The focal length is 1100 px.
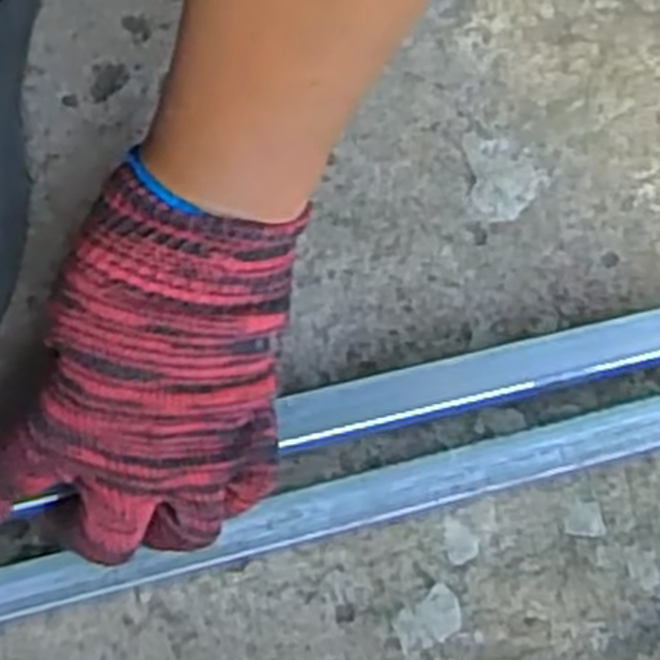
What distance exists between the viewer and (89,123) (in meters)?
0.49

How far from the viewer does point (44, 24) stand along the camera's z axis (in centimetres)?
50.7

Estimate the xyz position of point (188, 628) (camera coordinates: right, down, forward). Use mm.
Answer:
(-55, 117, 431)

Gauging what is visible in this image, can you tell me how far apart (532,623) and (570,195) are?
183 millimetres

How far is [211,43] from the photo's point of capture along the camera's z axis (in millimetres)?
328

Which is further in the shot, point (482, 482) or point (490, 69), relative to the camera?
point (490, 69)

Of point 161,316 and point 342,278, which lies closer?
point 161,316

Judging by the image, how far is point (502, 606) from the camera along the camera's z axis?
0.43 m

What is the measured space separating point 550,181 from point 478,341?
0.08m

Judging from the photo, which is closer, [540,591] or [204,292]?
[204,292]

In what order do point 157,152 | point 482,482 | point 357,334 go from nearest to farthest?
point 157,152, point 482,482, point 357,334

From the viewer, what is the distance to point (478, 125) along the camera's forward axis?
48.9 cm

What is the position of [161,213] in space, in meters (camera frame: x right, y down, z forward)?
(-0.057, -0.039, 0.376)

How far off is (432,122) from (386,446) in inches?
5.82

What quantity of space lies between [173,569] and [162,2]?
0.26m

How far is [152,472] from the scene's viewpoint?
0.39m

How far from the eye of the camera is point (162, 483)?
15.21 inches

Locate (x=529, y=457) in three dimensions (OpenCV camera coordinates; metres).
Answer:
(0.077, 0.049, 0.425)

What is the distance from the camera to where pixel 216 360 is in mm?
396

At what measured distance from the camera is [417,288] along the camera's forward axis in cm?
46.9

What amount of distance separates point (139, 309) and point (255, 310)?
0.04m

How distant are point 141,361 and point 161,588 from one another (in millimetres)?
106

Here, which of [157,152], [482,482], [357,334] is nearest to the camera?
[157,152]
